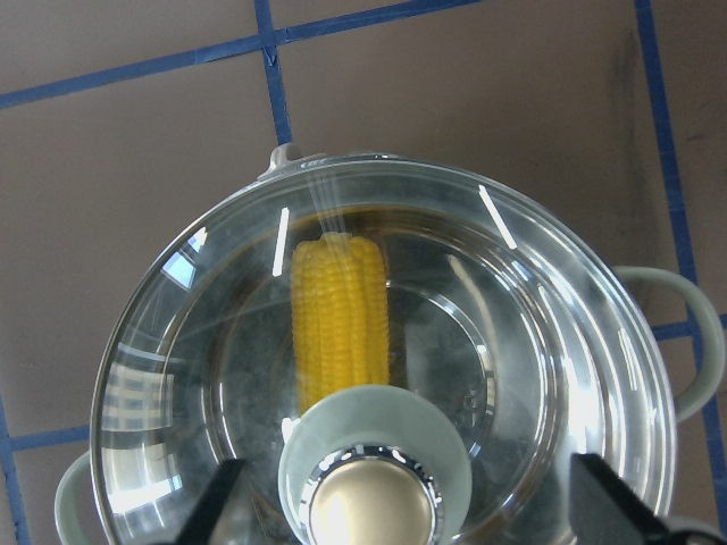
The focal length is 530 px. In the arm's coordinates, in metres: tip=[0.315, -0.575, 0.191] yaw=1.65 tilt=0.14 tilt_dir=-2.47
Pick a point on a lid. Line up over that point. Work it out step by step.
Lid: at (498, 318)
Where the gripper would land: (406, 466)
Gap right in the picture ≈ 0.049 m
Gap up in the picture ≈ 0.035 m
Picture right, in the arm's axes = (cos(yaw), sin(yaw)) = (cos(1.65), sin(1.65)) = (-0.079, 0.997)
Picture up, in the arm's axes = (-sin(yaw), cos(yaw)) = (-0.997, -0.079)
Move = gap right · picture right + gap up · picture up = 0.049 · (-0.079, 0.997) + 0.035 · (-0.997, -0.079) = (-0.039, 0.046) m
New position = tip + move = (0.315, -0.575) + (-0.039, 0.046) = (0.276, -0.529) m
Distance to move = √((-0.039)² + 0.046²) = 0.060 m
Lined up to begin with (within 0.02 m)? 0.060 ≥ 0.02, so no
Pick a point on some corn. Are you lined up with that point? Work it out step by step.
Corn: at (336, 269)
Where the gripper would land: (406, 466)
Gap right in the picture ≈ -0.033 m
Gap up in the picture ≈ 0.062 m
Picture right, in the arm's axes = (cos(yaw), sin(yaw)) = (cos(1.65), sin(1.65)) = (-0.079, 0.997)
Picture up, in the arm's axes = (-sin(yaw), cos(yaw)) = (-0.997, -0.079)
Move = gap right · picture right + gap up · picture up = -0.033 · (-0.079, 0.997) + 0.062 · (-0.997, -0.079) = (-0.059, -0.038) m
New position = tip + move = (0.315, -0.575) + (-0.059, -0.038) = (0.256, -0.613) m
Distance to move = √((-0.059)² + (-0.038)²) = 0.070 m
Lined up (within 0.02 m)? 0.070 ≥ 0.02, so no
